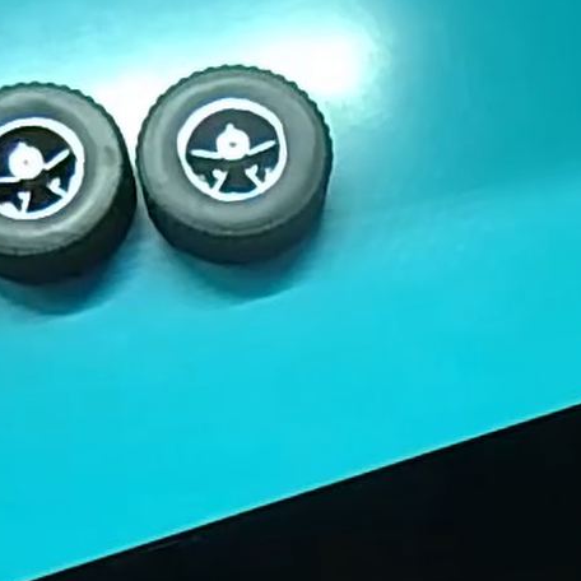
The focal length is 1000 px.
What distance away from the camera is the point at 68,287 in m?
0.205

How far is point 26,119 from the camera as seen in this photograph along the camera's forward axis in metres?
0.198

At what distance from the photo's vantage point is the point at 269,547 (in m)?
0.757

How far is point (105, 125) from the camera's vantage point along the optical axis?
7.78 inches

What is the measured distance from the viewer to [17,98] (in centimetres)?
19.8
